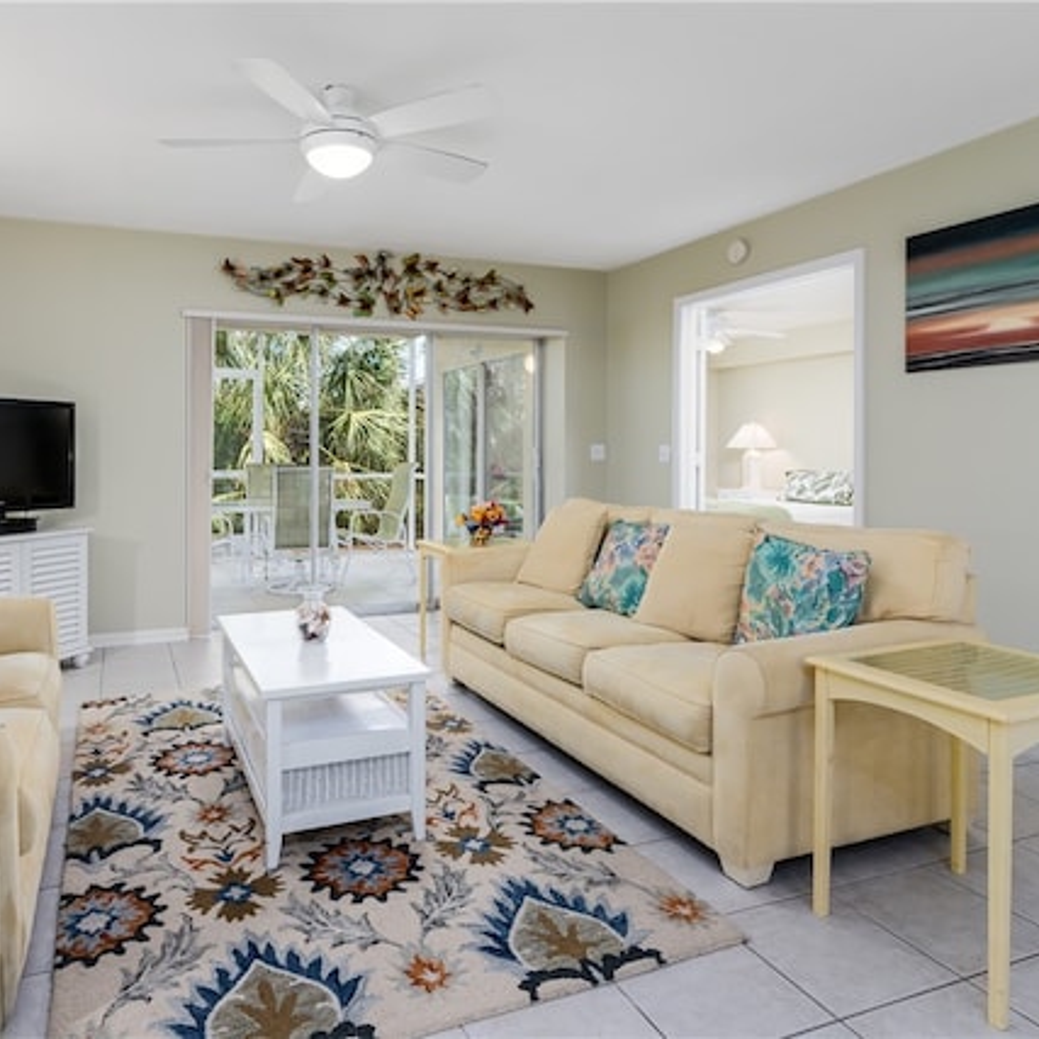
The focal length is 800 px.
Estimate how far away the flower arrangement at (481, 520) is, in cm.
434.4
